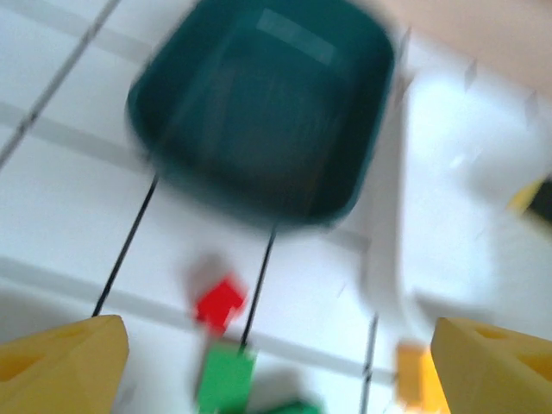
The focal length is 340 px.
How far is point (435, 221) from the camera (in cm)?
33.1
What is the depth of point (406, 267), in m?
0.304
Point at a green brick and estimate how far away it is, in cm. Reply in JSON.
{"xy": [227, 375], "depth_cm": 21.5}
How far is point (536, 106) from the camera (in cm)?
45.7
